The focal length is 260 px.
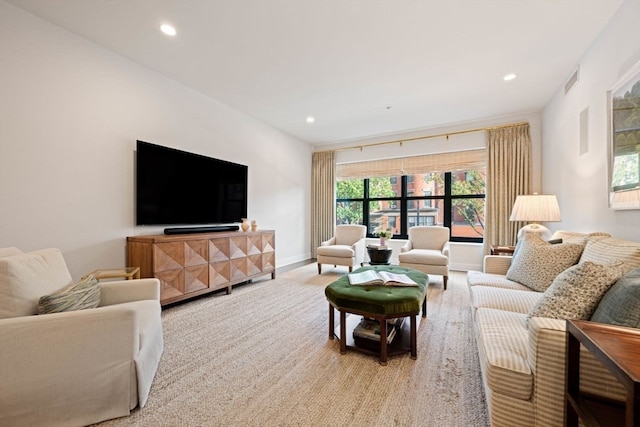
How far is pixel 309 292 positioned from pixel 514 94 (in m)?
3.87

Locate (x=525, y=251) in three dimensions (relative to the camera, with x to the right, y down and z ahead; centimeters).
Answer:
(180, 33, 228)

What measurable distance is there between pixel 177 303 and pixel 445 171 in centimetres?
475

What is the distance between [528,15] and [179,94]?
3.73 meters

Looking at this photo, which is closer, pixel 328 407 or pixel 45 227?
pixel 328 407

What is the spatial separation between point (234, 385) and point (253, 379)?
0.39ft

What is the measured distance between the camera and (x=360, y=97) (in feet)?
12.1

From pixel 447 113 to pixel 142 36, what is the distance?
13.6ft

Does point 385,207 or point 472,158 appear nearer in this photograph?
point 472,158

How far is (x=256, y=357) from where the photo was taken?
191 cm

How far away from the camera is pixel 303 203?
586cm

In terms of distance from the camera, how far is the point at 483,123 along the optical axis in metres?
4.53

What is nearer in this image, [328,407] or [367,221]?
[328,407]

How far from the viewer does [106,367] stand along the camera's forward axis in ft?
4.25

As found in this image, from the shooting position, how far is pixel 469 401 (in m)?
1.46

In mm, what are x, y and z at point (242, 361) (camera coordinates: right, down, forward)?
(-552, 1055, 1858)

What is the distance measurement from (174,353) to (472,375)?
2.09 metres

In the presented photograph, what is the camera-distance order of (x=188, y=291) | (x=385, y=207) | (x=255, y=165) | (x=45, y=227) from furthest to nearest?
(x=385, y=207)
(x=255, y=165)
(x=188, y=291)
(x=45, y=227)

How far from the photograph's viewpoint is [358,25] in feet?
7.48

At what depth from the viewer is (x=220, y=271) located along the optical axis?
3.32 metres

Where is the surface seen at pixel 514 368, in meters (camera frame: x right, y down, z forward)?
(0.82, 0.65, 1.10)

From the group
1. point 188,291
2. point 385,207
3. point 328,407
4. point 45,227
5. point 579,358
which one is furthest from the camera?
point 385,207

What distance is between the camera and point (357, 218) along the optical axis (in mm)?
5945
